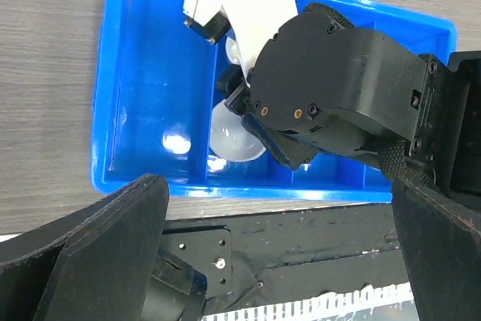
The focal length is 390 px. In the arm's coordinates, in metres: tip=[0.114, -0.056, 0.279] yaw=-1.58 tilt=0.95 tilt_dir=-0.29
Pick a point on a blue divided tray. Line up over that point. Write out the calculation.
Blue divided tray: pixel (157, 70)
Where the gripper would land: (186, 159)
Offset right in the image: about -0.030 m
Offset up in the image: about 0.089 m
Image right, in the arm's axes = (cos(yaw), sin(yaw)) = (cos(-1.58), sin(-1.58)) = (-0.009, -1.000)
Image up, in the arm's axes = (-sin(yaw), cos(yaw)) = (1.000, -0.009)
Move = offset right * image right + offset up * image up = -0.030 * (-0.009, -1.000) + 0.089 * (1.000, -0.009) = (0.089, 0.029) m
Goal = tip + move = (0.114, -0.056) + (0.089, 0.029) = (0.203, -0.027) m
Length of the move = sqrt(0.089^2 + 0.029^2) = 0.094 m
Lined up before the move (within 0.02 m)? 0.094 >= 0.02, so no
